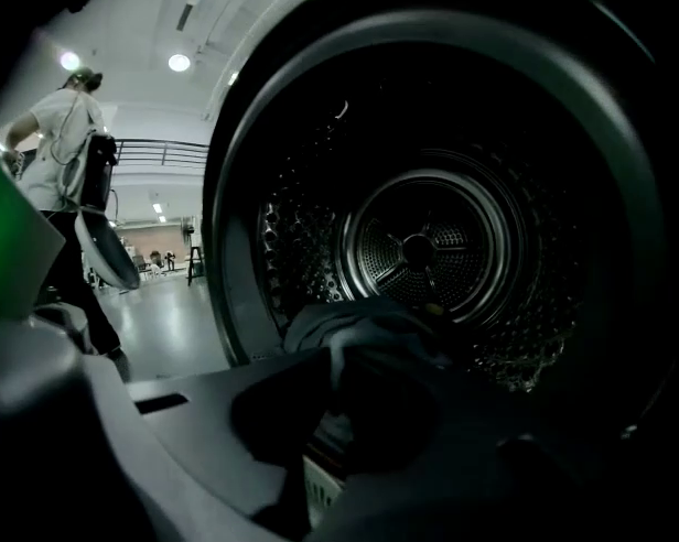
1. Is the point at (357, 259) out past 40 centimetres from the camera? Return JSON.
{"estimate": true}
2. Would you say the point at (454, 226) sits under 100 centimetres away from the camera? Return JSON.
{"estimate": true}
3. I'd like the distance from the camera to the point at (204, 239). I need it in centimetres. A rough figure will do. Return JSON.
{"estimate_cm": 23}
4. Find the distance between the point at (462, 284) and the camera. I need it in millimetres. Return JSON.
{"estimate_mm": 416}
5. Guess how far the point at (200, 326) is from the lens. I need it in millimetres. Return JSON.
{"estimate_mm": 1029}
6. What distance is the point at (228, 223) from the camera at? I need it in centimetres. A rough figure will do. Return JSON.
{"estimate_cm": 22}
